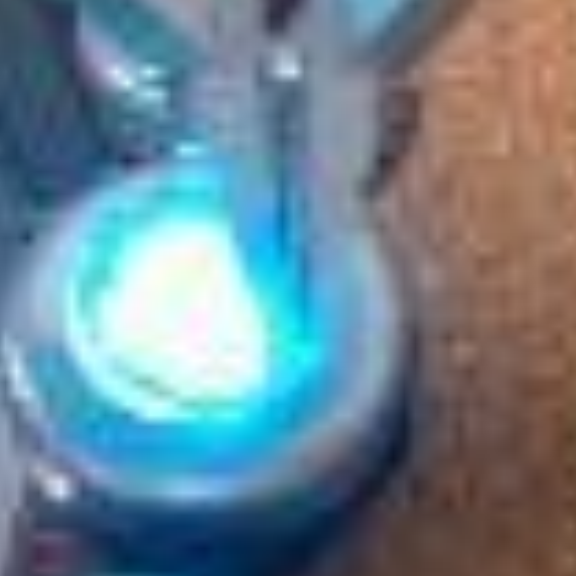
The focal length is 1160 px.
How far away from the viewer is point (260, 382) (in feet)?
0.58

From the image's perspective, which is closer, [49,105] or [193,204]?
[193,204]

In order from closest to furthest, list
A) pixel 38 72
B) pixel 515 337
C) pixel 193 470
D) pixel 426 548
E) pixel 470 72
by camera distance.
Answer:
pixel 193 470
pixel 426 548
pixel 515 337
pixel 470 72
pixel 38 72

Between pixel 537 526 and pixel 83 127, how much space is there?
1912mm

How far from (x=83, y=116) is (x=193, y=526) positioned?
74.75 inches

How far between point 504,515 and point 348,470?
31 mm

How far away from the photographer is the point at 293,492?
18.0cm

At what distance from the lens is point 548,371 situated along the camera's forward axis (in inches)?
8.31

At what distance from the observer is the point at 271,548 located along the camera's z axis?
0.19 metres

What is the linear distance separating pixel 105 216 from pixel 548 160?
94 mm

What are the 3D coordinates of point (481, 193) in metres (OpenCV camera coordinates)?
(0.040, -0.019, 0.239)

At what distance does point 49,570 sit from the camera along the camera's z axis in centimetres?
20.6

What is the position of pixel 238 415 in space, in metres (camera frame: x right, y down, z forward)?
(-0.008, 0.019, 0.178)

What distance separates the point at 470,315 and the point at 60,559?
87 millimetres

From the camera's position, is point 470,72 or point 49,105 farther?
point 49,105

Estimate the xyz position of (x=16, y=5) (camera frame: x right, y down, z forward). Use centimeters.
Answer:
(-42.5, -44.6, 185.1)

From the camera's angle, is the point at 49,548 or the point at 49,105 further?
the point at 49,105

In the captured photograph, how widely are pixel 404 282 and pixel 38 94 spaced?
1851 millimetres

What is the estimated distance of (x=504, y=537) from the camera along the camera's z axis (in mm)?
194

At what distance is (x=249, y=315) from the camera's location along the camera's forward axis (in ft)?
0.58

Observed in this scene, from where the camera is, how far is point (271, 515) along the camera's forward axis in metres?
0.18

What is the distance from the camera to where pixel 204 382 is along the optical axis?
0.18 meters

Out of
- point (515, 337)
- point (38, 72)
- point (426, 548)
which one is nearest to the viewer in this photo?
point (426, 548)
